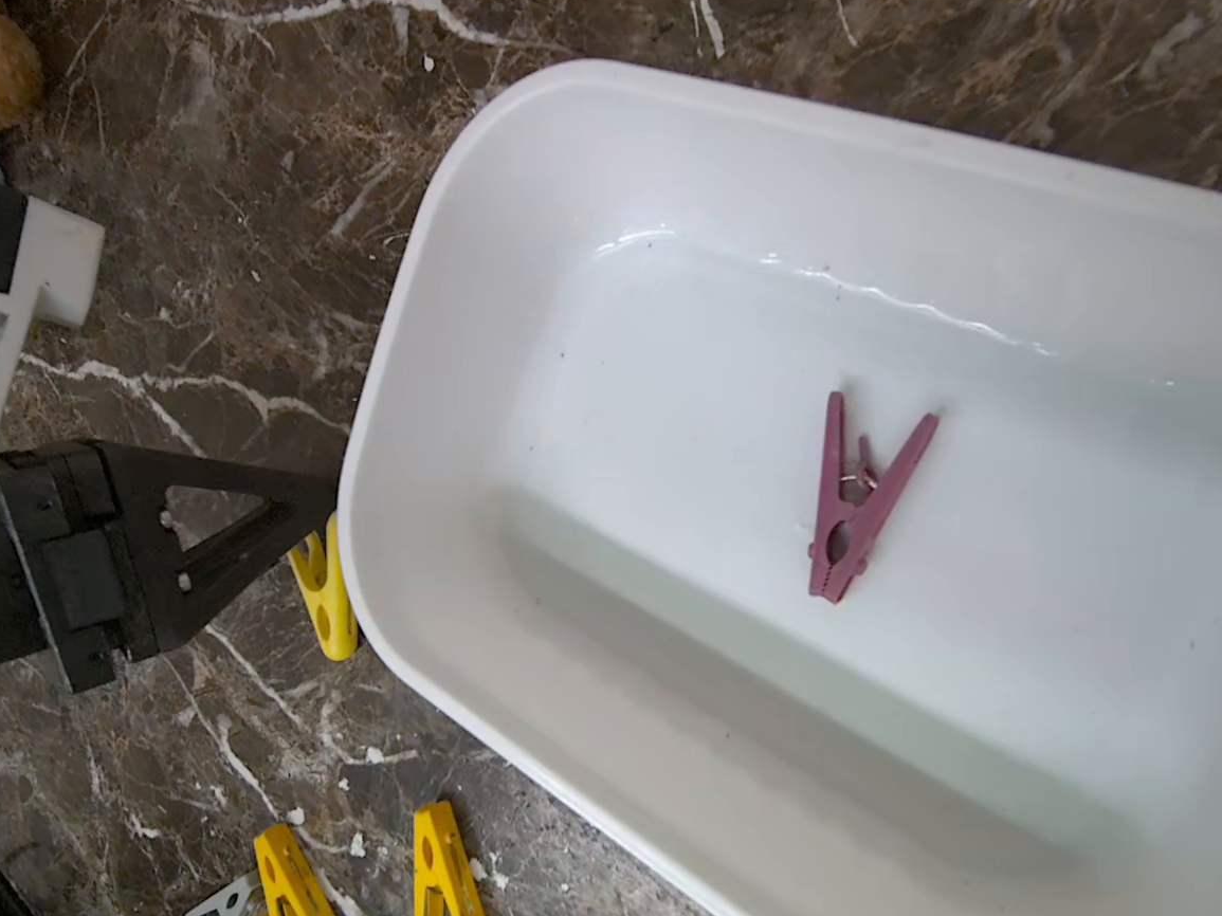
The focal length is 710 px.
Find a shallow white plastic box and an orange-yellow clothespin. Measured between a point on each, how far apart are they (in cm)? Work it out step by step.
Shallow white plastic box: at (1061, 788), depth ≈ 18.9 cm
Orange-yellow clothespin: at (314, 559), depth ≈ 29.6 cm
Gap in the image plane ≈ 25.1 cm
Depth gap = 29.6 − 18.9 = 10.7 cm
Distance = √(gap in the image plane² + depth gap²) = √(25.1² + 10.7²) = 27.3 cm
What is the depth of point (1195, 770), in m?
0.18
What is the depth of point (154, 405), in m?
0.36
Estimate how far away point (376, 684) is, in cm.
30.1
